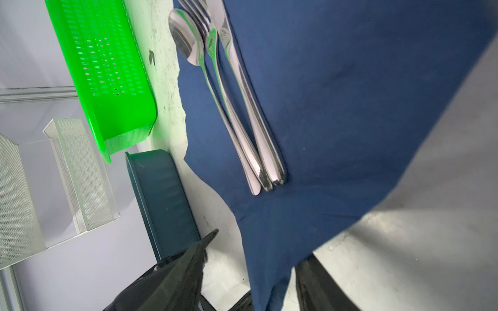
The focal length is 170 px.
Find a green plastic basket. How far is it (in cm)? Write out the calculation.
Pixel: (92, 28)
Opposite edges: (73, 83), (141, 59)
Apparent span = √((141 - 73)² + (83 - 59)²) = 72 px
Physical span ≈ 10.8 cm
Distance = focal length × physical span / apparent span = 170 × 10.8 / 72 = 25.5 cm
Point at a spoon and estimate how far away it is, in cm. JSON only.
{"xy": [185, 34], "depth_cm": 14.5}
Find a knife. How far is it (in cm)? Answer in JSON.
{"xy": [267, 148], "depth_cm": 11.5}
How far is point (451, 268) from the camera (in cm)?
6.4
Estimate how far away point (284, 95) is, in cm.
9.7
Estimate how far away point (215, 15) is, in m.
0.125
